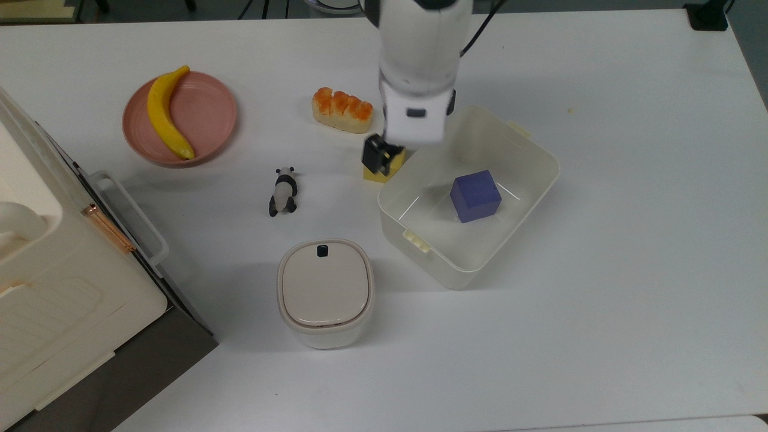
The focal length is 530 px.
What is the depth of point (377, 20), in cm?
54.9
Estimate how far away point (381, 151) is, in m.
0.68
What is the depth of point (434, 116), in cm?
57.8
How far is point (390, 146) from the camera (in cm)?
71.7
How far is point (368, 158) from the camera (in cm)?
70.5
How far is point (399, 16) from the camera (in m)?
0.47
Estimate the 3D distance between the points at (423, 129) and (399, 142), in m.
0.03
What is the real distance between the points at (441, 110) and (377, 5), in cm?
12.8
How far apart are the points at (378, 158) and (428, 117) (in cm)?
12.6
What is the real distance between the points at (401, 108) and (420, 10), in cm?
13.2
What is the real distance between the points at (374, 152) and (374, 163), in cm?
2.3
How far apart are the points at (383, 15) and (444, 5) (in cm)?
6.5
